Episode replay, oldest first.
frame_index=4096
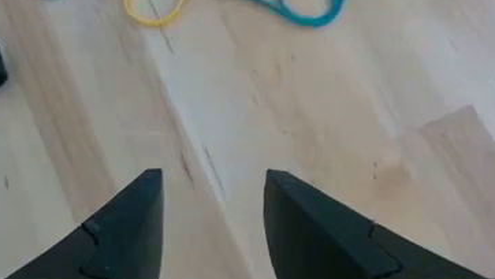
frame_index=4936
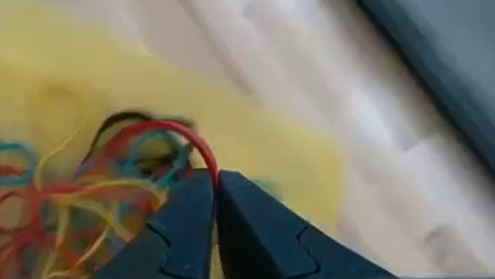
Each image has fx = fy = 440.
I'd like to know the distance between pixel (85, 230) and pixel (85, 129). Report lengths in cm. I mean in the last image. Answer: 7.0
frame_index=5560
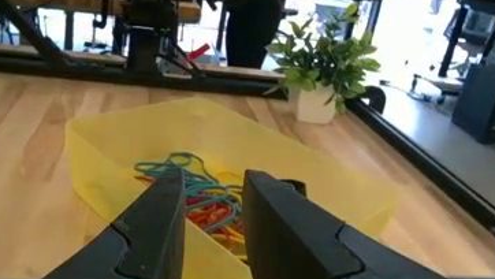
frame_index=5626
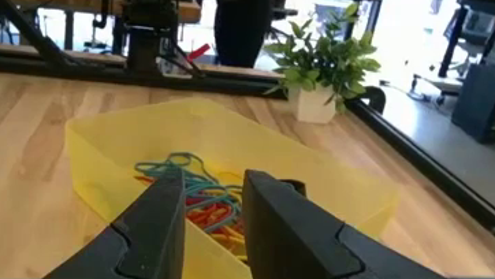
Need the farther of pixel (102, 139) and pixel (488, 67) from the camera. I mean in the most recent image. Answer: pixel (488, 67)
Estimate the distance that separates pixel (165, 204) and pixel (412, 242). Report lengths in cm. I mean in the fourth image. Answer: 41.8
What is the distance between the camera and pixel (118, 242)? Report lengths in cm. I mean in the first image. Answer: 6.7
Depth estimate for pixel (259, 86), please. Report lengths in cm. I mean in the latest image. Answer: 79.1
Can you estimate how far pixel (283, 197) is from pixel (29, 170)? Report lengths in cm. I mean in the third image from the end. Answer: 16.5
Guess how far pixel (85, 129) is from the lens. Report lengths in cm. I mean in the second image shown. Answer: 27.5
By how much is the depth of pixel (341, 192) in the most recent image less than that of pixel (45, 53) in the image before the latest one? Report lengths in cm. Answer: 26.0
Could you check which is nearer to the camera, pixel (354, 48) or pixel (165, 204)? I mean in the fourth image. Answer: pixel (165, 204)
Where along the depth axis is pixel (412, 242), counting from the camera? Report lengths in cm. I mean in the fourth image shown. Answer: 45.5
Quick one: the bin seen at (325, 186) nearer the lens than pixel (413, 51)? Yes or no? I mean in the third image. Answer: Yes
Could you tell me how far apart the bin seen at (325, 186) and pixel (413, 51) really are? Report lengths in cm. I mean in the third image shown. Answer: 467.9
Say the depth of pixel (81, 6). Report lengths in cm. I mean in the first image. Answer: 23.8
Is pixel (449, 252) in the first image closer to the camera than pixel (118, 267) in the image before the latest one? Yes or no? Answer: No
